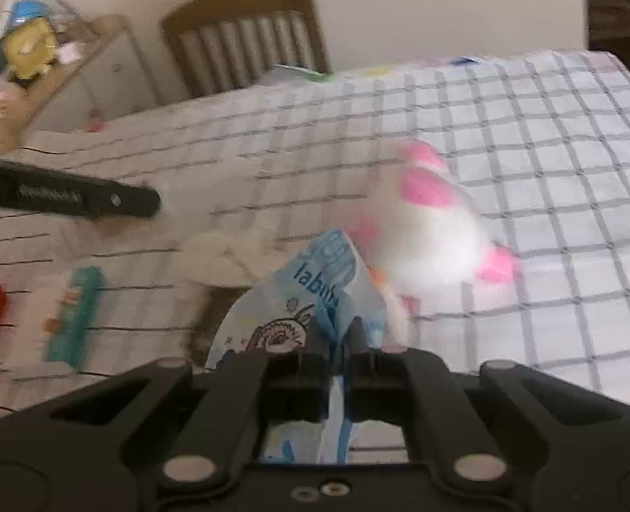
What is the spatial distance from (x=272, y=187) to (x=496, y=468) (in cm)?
44.6

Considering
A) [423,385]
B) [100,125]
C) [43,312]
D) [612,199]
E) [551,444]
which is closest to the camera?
[551,444]

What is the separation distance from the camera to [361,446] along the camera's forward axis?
0.274 m

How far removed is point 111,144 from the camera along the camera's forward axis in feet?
2.219

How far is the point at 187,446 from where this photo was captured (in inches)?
2.52

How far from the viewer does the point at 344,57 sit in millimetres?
1290

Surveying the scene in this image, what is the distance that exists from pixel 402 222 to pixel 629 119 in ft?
1.051

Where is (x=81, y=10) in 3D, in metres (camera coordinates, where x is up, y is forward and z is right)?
(0.708, 1.211, -0.703)

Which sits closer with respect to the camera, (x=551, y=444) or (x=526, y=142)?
(x=551, y=444)

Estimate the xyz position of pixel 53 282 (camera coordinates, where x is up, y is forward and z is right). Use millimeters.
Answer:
(-31, 439, -257)

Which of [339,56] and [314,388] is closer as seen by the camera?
[314,388]

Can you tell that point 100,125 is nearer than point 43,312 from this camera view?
No

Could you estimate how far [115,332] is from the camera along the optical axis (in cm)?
40.2

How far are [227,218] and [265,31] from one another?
88.6 cm

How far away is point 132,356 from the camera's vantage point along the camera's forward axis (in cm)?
37.6

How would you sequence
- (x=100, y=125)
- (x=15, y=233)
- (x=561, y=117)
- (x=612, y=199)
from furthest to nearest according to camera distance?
(x=100, y=125), (x=15, y=233), (x=561, y=117), (x=612, y=199)

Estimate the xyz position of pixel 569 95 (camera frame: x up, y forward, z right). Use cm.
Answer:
(17.3, 47.0, 27.9)

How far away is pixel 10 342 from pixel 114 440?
1.385ft

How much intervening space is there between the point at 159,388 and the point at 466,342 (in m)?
0.263

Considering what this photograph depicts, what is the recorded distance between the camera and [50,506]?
48mm

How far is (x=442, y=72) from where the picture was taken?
568mm

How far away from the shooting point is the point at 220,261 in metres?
0.359

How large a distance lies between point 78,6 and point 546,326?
4.814 ft
